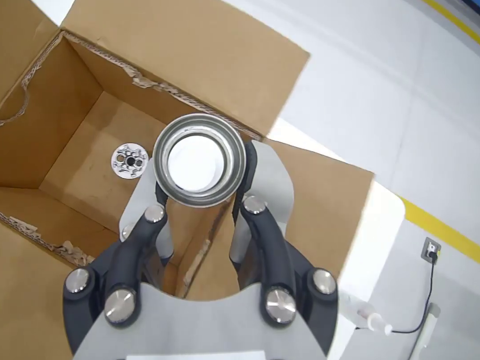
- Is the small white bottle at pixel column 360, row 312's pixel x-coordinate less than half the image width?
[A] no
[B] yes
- A
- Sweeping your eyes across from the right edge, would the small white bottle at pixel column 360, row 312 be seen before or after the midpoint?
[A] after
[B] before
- B
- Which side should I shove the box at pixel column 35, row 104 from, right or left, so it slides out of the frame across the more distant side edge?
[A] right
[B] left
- B
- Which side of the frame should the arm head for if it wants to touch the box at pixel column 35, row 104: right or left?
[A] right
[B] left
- B
